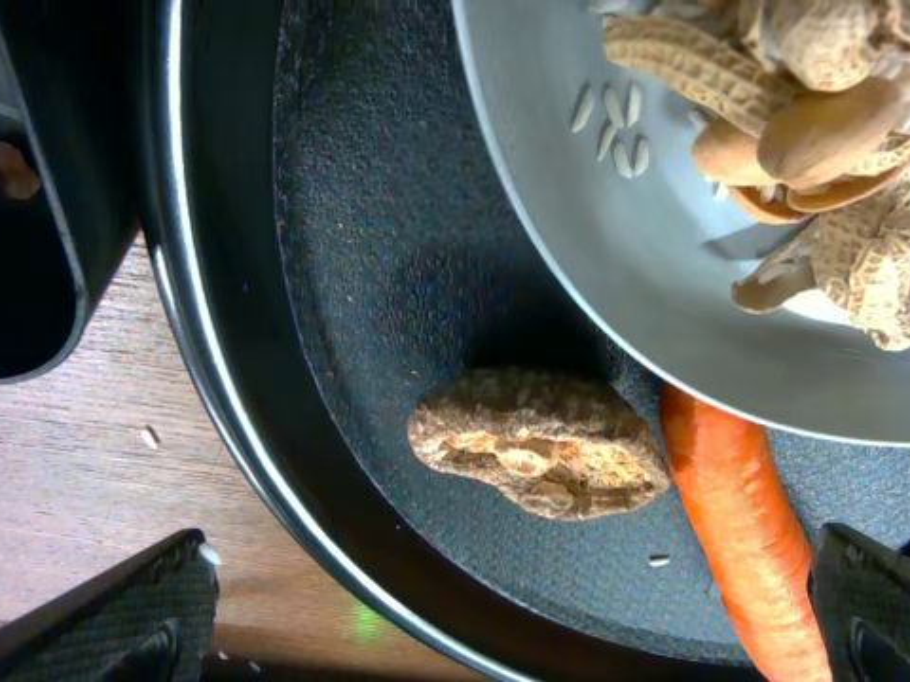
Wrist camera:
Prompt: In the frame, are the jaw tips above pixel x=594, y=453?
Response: No

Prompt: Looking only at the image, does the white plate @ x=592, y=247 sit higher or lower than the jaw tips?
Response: Higher

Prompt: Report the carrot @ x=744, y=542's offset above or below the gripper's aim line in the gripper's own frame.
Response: Down: 3 centimetres

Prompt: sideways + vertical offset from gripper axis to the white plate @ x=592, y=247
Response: Right: 1 centimetre and up: 4 centimetres

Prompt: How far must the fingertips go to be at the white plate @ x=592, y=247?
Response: Approximately 5 centimetres

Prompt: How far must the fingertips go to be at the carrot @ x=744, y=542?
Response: Approximately 7 centimetres

